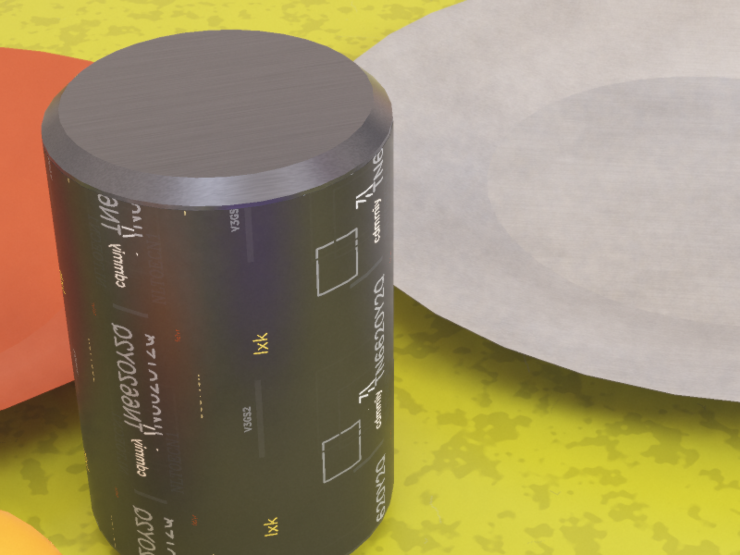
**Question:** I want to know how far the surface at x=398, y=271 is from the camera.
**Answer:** 0.461 m

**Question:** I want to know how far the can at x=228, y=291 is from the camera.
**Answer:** 0.335 m

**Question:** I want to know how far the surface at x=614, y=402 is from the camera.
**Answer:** 0.442 m

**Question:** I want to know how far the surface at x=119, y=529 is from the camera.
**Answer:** 0.385 m

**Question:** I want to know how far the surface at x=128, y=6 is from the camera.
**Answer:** 0.650 m

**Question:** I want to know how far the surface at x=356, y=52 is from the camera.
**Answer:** 0.615 m

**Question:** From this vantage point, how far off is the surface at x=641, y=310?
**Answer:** 0.470 m

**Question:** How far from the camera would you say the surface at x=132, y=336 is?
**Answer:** 0.346 m

